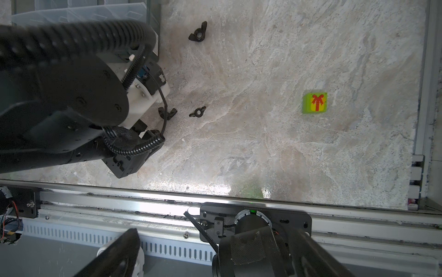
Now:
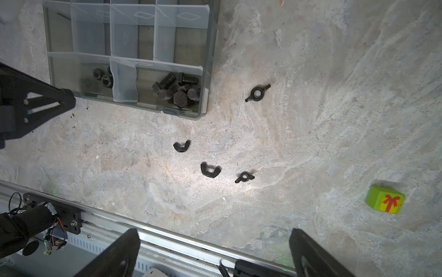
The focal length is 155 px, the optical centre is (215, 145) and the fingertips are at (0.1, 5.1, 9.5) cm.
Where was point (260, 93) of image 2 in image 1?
[201, 34]
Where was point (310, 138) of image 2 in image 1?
[248, 65]
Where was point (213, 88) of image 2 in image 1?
[163, 38]
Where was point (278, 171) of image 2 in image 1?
[226, 101]
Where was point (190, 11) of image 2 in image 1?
out of view
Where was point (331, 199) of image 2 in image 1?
[275, 117]
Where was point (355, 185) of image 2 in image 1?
[291, 99]
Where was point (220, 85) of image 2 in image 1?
[169, 34]
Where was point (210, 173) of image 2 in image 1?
[167, 117]
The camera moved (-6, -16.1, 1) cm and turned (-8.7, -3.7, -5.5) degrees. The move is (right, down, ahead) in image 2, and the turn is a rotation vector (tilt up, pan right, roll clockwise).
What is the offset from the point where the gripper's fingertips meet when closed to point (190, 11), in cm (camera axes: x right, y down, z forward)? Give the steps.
In image 1: out of view, so can't triangulate
Depth: about 21.5 cm
Right of the camera: about -3.3 cm
Down from the camera: about -17.4 cm
Offset = (right, down, depth) - fingertips = (-3.3, -17.4, 21.5) - (0.1, 5.1, 9.5) = (-3.4, -22.5, 12.0) cm
Is that point where the fingertips would close? no
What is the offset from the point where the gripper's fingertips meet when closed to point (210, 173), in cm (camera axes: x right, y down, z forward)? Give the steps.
In image 1: (167, 117)
Lens distortion: small
Without the rotation = (167, 117) rotated by (8.7, 3.7, 5.5) degrees = (180, 88)
Parallax in y = 88 - 173 = -85 px
Pixels from centre = 88 - 145 = -57 px
Depth = (focal length * move down - pixels from centre * move ahead) / parallax = (155 * (-16.1) - (-57) * 1) / (-85) = (-2495.5 - (-57)) / (-85) = -2438.5 / (-85) = 28.7 cm
Right of the camera: about -0.9 cm
Down from the camera: about 4.8 cm
Offset = (right, down, depth) - fingertips = (-0.9, 4.8, 28.7) - (0.1, 5.1, 9.5) = (-1.0, -0.3, 19.2) cm
Is that point where the fingertips would close? no
